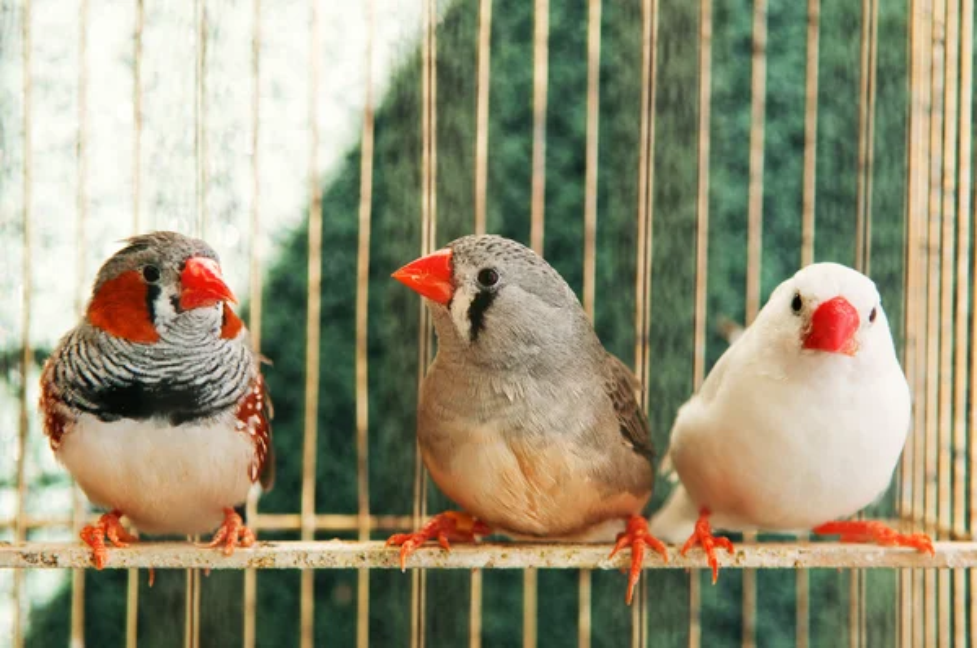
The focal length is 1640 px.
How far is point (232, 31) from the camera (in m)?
0.382
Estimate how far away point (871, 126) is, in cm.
39.7
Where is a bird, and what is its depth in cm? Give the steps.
Location: (525, 407)
Edges: (456, 241), (629, 603)
Span in the image = √((629 − 456)² + (603 − 241)²) = 401 px
Real span ≈ 8.4 cm
Distance from the camera = focal length × real span / span in the image = 1640 × 8.4 / 401 = 34.4 cm
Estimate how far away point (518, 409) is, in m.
0.340
